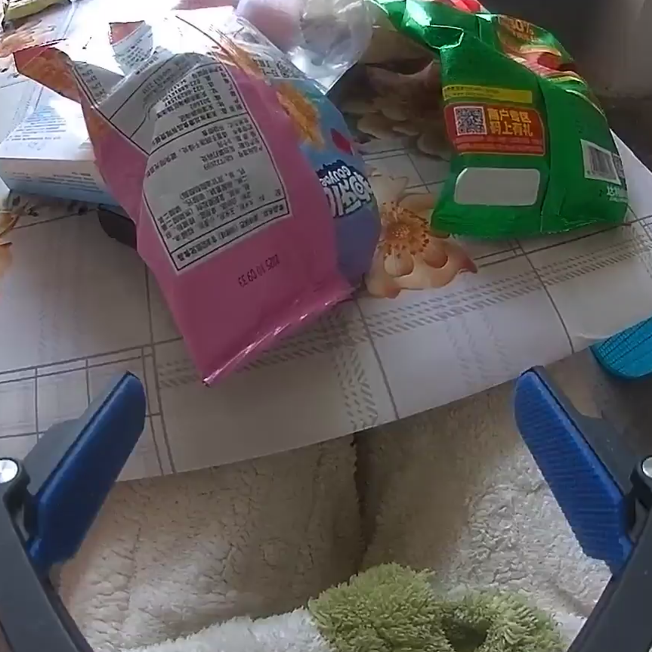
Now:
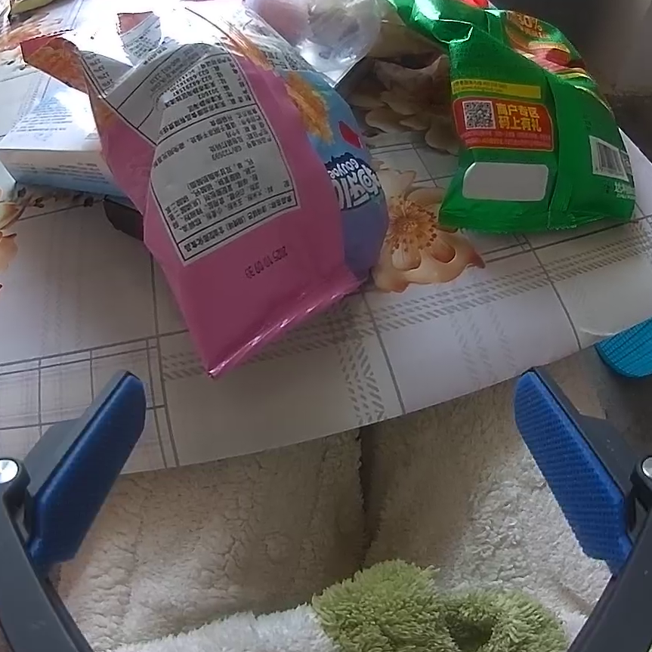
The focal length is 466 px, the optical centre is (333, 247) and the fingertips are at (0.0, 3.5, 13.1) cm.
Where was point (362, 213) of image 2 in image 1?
[354, 220]
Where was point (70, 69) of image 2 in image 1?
[63, 79]
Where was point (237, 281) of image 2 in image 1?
[230, 289]
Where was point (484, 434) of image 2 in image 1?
[479, 438]
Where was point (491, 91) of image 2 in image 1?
[482, 97]
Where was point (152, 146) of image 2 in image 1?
[145, 155]
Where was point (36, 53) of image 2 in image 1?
[29, 63]
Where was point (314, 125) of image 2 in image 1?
[306, 133]
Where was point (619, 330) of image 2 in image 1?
[614, 333]
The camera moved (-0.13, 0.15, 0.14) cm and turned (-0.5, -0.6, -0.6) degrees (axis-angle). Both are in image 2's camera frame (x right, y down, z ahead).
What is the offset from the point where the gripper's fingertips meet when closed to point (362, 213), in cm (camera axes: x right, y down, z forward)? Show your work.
In image 1: (354, 220)
Lens distortion: small
With the camera's turn undone = (354, 220) rotated by (0.5, 0.6, 0.6) degrees = (359, 216)
Shift in x = 359 − 362 = -3 px, too small to triangulate
Estimated depth ≈ 20.9 cm
Right of the camera = (x − centre x) × depth ÷ focal length = (362 − 333) × 20.9 ÷ 466 = 1.3 cm
Down from the camera = (y − centre y) × depth ÷ focal length = (213 − 247) × 20.9 ÷ 466 = -1.5 cm
From the fingertips = (right, down, depth) − fingertips = (1.3, -1.5, 20.9) − (0.0, 3.5, 13.1) = (1.3, -5.0, 7.8) cm
Between the fingers? no
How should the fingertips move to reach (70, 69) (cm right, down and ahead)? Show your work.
In image 1: (63, 79)
Lens distortion: too large to triangulate
Estimated depth ≈ 16.8 cm
Right of the camera ≈ -11.4 cm
Down from the camera ≈ -7.7 cm
From the fingertips = (right, down, depth) − fingertips = (-11.4, -7.7, 16.8) − (0.0, 3.5, 13.1) = (-11.4, -11.2, 3.7) cm
Between the fingers? no
